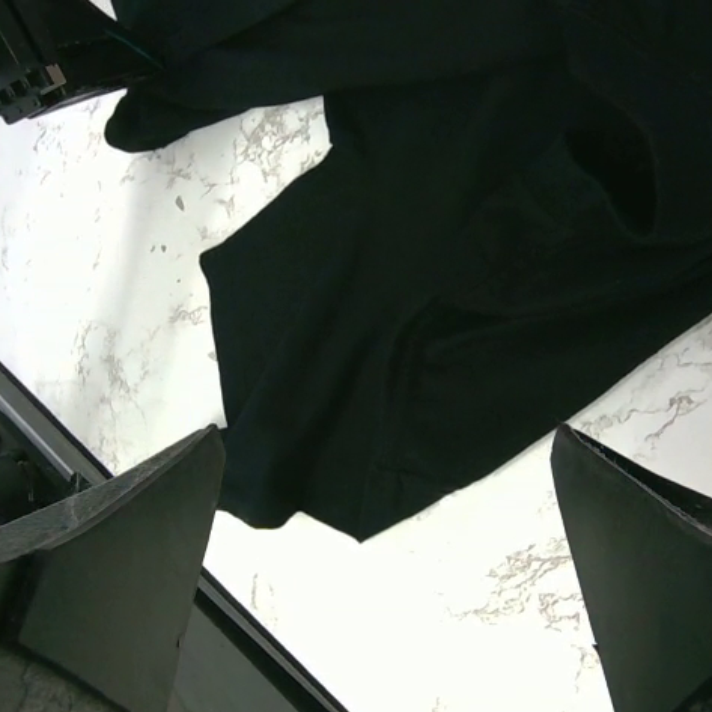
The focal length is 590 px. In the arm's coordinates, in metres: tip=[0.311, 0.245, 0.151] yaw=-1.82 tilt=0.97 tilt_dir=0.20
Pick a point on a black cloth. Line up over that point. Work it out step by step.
Black cloth: pixel (554, 179)
Going straight down, the gripper lands at: (546, 400)
Gap right in the picture ≈ 0.009 m
Gap up in the picture ≈ 0.092 m
Picture right, in the arm's axes = (cos(yaw), sin(yaw)) = (cos(-1.82), sin(-1.82)) = (-0.247, -0.969)
Picture up, in the arm's axes = (-sin(yaw), cos(yaw)) = (0.969, -0.247)
Move = gap right * picture right + gap up * picture up = 0.009 * (-0.247, -0.969) + 0.092 * (0.969, -0.247) = (0.087, -0.031) m
Goal = tip + move = (0.311, 0.245) + (0.087, -0.031) = (0.398, 0.214) m
Length of the move = sqrt(0.087^2 + (-0.031)^2) = 0.092 m
Lined up before the move (within 0.02 m)? 0.092 >= 0.02, so no
